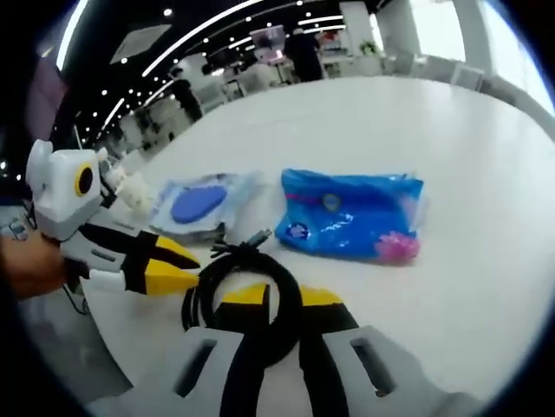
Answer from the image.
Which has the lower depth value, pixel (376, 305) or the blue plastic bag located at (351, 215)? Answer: pixel (376, 305)
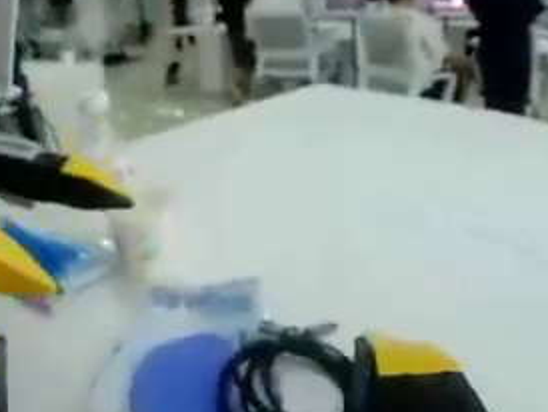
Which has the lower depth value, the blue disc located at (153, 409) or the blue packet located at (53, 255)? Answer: the blue disc
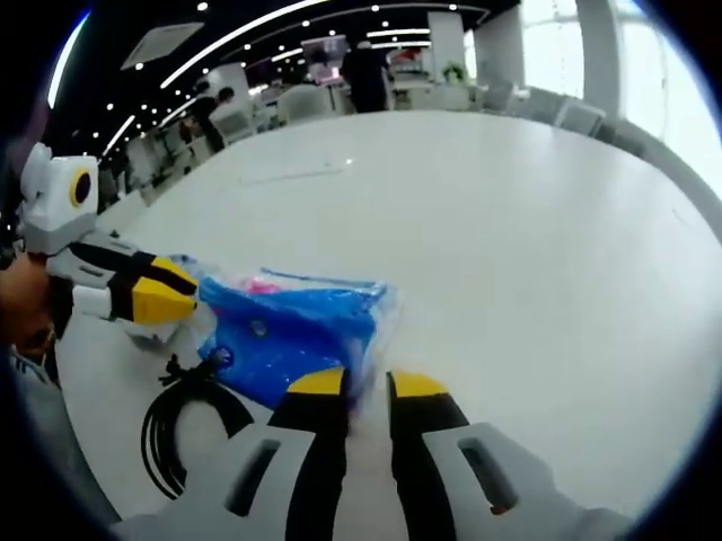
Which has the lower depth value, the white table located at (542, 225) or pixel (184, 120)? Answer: the white table located at (542, 225)
